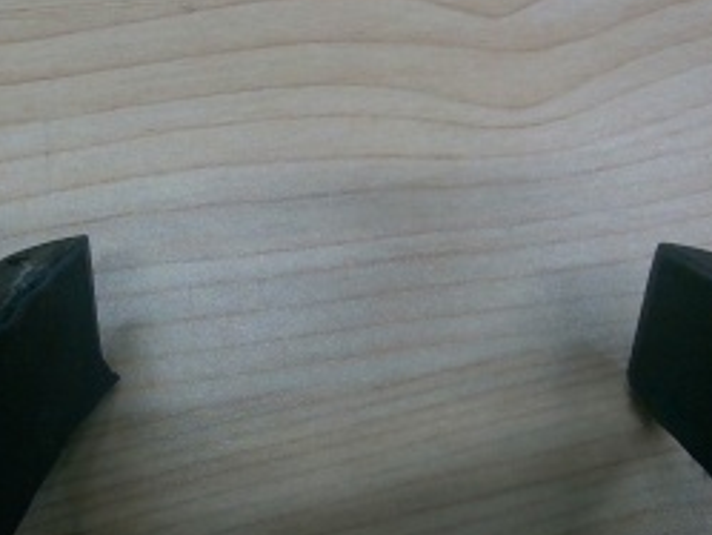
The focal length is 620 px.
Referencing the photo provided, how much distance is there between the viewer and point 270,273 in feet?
0.352

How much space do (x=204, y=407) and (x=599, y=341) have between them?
0.065 meters

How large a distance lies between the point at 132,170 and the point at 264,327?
1.59 inches

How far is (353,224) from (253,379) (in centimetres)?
3.3

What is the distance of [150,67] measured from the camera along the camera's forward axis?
12.4cm

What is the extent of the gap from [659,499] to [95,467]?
3.34 inches

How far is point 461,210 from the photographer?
0.377 feet

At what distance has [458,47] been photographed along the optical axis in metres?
0.131

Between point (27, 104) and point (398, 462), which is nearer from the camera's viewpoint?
point (398, 462)

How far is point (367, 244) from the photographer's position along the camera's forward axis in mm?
111

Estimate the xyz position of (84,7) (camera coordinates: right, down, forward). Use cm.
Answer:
(-6.0, -5.7, 13.0)

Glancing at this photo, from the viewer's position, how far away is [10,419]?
0.064 m

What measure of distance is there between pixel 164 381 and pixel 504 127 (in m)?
0.079

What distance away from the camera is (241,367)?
3.94 inches

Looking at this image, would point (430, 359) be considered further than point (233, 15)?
No

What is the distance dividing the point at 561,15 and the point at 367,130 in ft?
0.174

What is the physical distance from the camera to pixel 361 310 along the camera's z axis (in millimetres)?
106

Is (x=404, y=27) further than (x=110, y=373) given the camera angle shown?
Yes

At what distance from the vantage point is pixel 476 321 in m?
0.106

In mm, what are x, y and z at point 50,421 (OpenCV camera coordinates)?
(-37, 19, 73)

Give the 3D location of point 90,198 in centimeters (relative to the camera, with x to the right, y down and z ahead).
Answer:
(-4.9, -1.3, 11.1)
